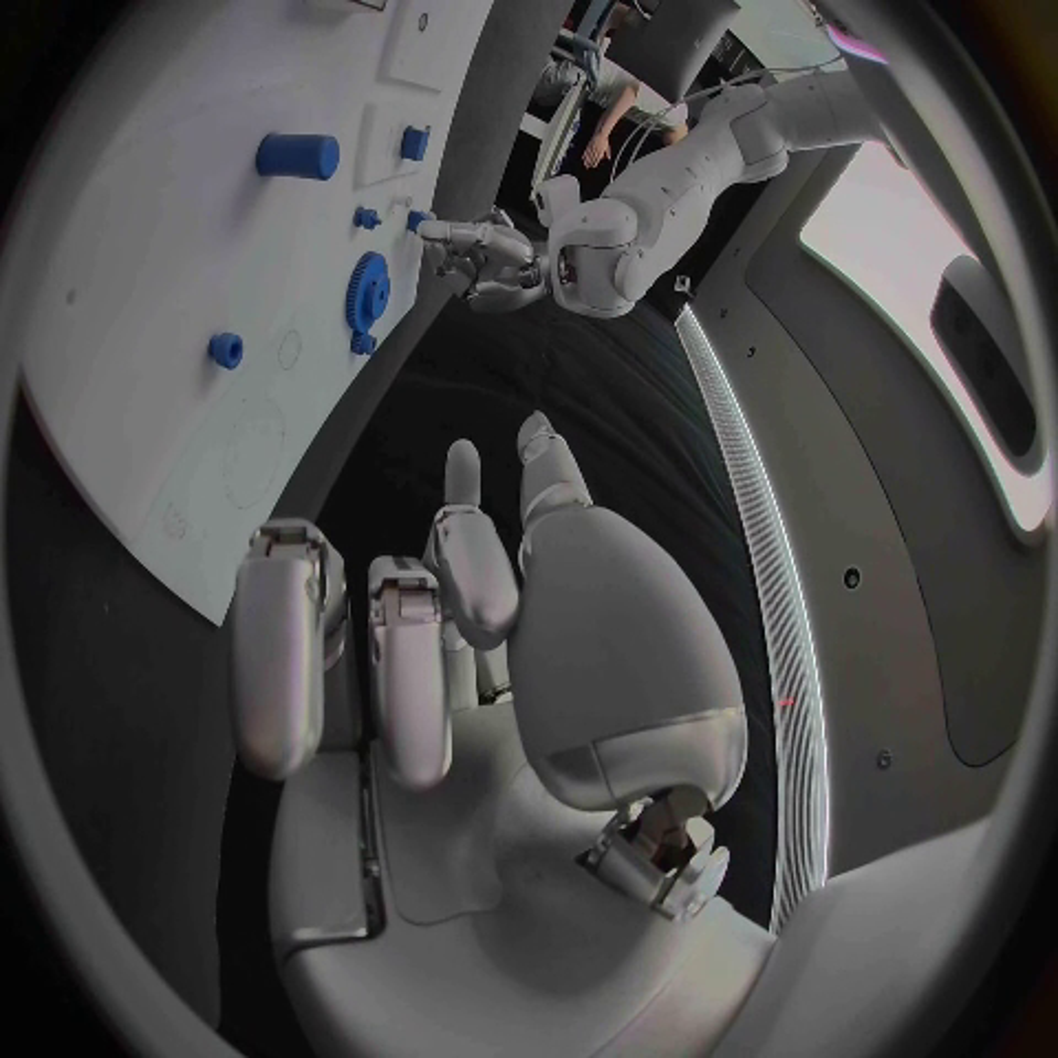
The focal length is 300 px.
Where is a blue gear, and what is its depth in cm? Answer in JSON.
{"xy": [369, 285], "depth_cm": 20.5}
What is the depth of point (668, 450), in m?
1.259
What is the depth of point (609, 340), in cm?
150.6
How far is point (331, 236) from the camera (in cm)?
14.4
